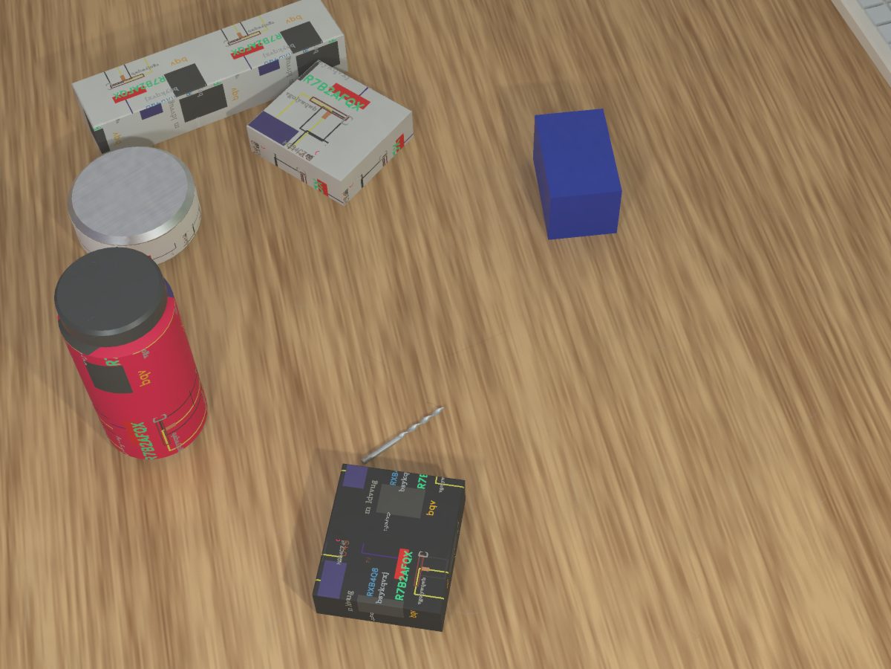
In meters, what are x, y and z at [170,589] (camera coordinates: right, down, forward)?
(-0.160, 0.147, 0.822)

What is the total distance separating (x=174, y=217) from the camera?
0.931 m

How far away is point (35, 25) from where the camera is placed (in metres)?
1.083

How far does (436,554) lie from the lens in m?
0.800

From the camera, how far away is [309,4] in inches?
40.71

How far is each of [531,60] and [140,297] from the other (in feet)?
1.338

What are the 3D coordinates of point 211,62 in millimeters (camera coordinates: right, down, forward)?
(-166, -193, 1004)

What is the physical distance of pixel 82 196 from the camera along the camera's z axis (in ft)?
3.090

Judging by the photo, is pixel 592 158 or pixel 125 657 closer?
pixel 125 657

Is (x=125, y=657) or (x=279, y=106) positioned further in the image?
(x=279, y=106)

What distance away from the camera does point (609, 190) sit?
3.026 feet

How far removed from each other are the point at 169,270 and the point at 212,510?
0.605 feet

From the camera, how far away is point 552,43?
3.476 feet

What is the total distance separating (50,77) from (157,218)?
7.76 inches

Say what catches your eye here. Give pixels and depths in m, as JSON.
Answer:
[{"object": "box", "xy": [390, 547], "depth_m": 0.803}, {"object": "can", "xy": [136, 203], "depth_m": 0.938}]

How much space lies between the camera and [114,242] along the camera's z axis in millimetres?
923

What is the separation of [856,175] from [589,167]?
196 millimetres

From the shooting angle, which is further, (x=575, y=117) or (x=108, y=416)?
(x=575, y=117)
